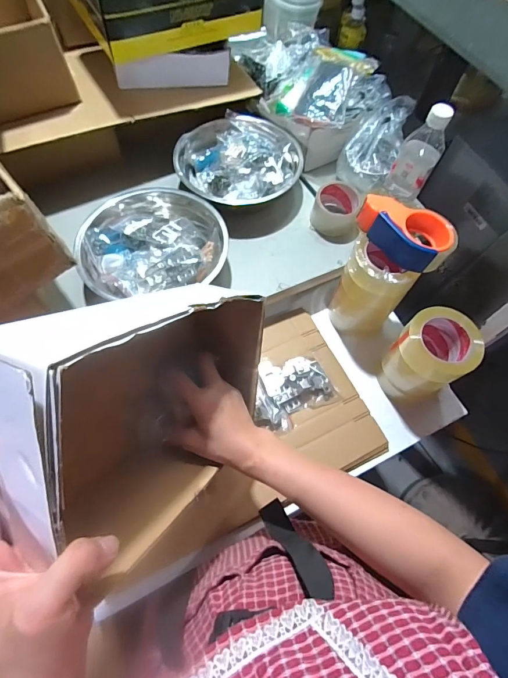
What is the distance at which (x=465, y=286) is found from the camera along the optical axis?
2.986ft

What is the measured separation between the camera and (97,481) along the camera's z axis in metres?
0.372

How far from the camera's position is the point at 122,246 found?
0.636 meters

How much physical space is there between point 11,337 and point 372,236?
50.6cm

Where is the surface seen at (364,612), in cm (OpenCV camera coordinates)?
(7.6, 18.7, 24.3)

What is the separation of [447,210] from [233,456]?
2.593ft

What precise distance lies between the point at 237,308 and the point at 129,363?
0.144 m

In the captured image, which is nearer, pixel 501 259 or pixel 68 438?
pixel 68 438

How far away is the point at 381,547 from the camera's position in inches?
13.81

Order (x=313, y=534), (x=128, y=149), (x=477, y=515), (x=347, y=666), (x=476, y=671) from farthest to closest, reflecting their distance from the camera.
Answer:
(x=477, y=515) > (x=128, y=149) > (x=313, y=534) > (x=347, y=666) > (x=476, y=671)

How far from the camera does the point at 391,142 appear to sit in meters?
0.720

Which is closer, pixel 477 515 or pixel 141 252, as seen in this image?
pixel 141 252

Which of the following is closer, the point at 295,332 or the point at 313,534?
the point at 313,534

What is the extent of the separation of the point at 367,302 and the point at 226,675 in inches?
20.85

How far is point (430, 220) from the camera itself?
0.533 m

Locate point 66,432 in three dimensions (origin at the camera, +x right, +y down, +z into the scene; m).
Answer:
(-0.195, 0.098, 0.369)

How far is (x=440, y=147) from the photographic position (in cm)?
57.8

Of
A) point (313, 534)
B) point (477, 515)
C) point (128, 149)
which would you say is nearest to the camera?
point (313, 534)

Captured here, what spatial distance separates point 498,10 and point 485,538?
1.336m

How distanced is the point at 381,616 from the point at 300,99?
0.828m

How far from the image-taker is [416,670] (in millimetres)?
198

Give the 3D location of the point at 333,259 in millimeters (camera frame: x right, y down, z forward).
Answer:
(157, -157, 695)

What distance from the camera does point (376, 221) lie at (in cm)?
55.1
